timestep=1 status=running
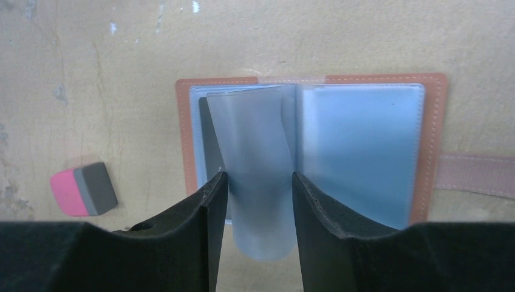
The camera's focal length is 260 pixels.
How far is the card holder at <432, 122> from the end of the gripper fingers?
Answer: 9.8 centimetres.
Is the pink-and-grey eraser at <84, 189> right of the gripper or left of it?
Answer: Left.
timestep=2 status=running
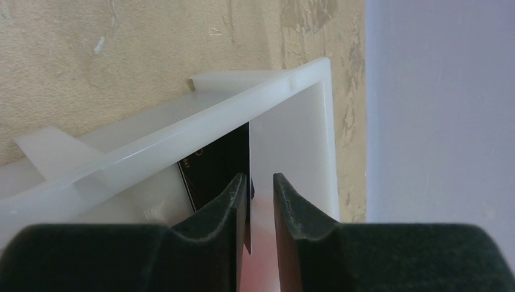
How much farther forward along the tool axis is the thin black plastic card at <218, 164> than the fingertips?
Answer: 2.1 centimetres.
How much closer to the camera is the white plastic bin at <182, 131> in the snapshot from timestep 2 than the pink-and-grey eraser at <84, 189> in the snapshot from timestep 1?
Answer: 13.1 centimetres.
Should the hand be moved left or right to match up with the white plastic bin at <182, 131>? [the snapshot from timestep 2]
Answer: Left.
